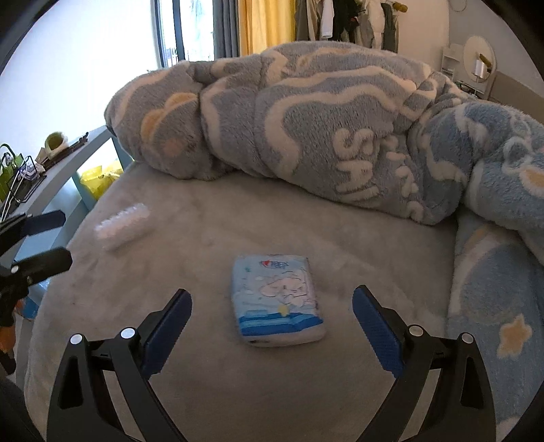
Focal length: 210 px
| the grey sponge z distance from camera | Can't see any grey sponge. |
| depth order the surface at 317,373 vs the surface at 402,182 - farther | The surface at 402,182. |
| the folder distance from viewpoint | No folder in this image. |
| measured depth of the surface at 347,401 | 4 in. |
